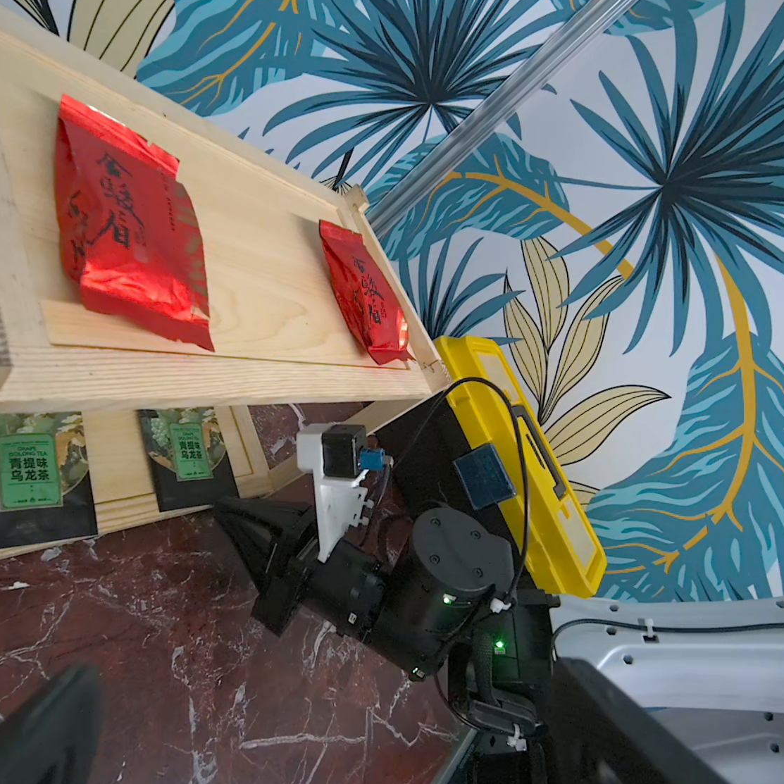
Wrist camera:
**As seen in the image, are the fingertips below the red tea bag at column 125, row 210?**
yes

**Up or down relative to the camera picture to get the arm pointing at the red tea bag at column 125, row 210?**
up

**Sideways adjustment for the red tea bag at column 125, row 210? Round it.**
left by 0.08 m

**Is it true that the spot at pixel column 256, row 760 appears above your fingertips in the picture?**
no

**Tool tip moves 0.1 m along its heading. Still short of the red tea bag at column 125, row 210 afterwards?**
yes

